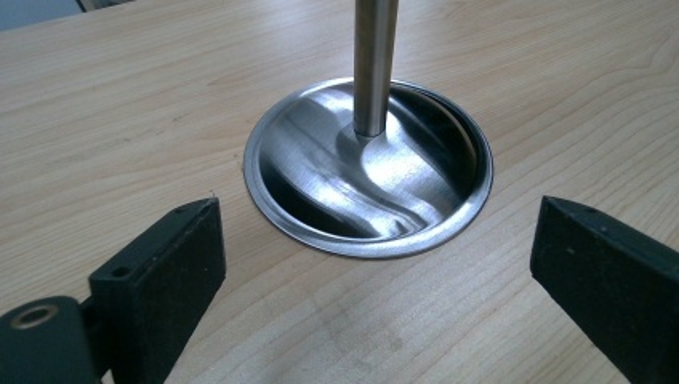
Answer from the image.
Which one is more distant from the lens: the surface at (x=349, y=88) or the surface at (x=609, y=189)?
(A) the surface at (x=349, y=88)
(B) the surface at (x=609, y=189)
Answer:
A
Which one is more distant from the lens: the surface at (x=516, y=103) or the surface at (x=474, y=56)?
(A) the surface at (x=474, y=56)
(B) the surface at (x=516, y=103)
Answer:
A
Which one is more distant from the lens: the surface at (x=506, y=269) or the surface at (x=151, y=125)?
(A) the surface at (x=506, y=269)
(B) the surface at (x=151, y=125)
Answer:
B
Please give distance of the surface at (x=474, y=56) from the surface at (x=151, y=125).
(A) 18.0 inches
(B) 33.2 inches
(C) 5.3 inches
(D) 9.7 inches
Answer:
D
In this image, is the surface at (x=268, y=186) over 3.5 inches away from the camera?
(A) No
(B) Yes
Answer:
B
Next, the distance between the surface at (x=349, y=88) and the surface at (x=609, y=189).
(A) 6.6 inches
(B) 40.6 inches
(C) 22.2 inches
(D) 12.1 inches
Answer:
A
